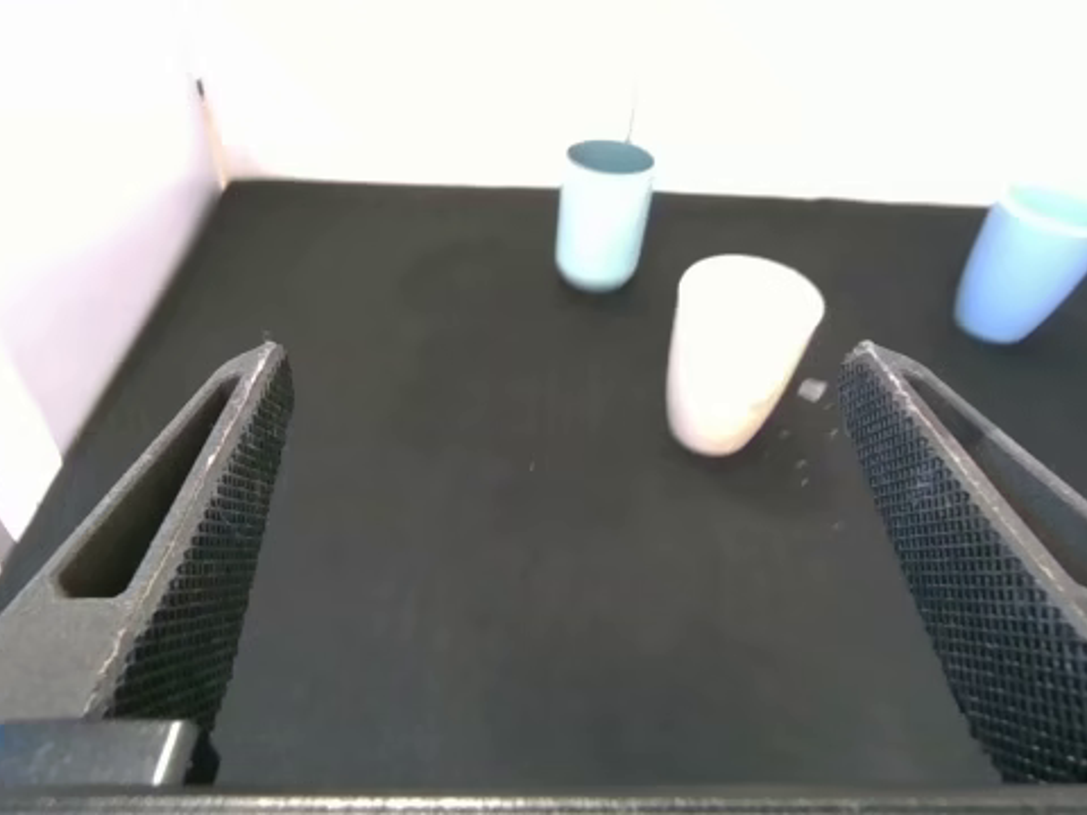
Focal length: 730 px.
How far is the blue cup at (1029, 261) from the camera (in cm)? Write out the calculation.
True span ≈ 7.4 cm
Edges: (984, 224), (1070, 294)
Apparent span = √((1070 − 984)² + (294 − 224)²) = 111 px
Distance = focal length × true span ÷ apparent span = 730 × 7.4 ÷ 111 = 48.7 cm
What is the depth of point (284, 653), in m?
0.36
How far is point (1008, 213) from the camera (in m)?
0.51
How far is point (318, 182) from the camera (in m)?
0.74
